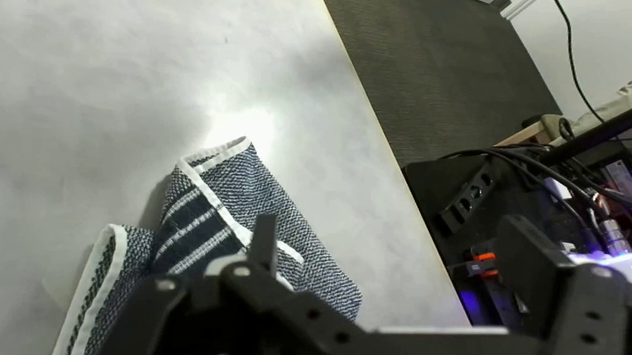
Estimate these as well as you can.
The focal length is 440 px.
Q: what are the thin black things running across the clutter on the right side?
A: cables
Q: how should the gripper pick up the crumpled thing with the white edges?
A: pinch a raised fold and lift gently
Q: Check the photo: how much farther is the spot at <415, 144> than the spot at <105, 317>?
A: The spot at <415, 144> sits 1690 millimetres further back.
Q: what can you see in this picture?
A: a dark blue and white towel on a pale table, with black cables and some electronics off to the right.
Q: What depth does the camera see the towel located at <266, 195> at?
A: About 390 millimetres.
